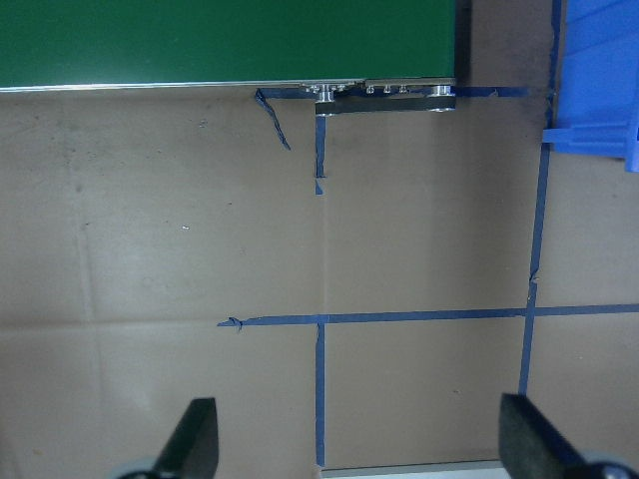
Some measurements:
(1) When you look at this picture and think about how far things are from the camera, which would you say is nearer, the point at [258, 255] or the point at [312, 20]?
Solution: That's the point at [312, 20].
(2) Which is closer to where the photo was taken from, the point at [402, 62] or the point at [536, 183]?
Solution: That's the point at [402, 62].
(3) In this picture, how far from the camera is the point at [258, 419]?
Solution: About 53.8 cm.
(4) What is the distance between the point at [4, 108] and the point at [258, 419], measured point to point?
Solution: Around 42.1 cm.
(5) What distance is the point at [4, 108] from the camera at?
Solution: The camera is 45.1 cm from the point at [4, 108].
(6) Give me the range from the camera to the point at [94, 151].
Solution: Looks like 46.5 cm.
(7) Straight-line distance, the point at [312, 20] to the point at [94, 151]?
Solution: About 25.2 cm apart.
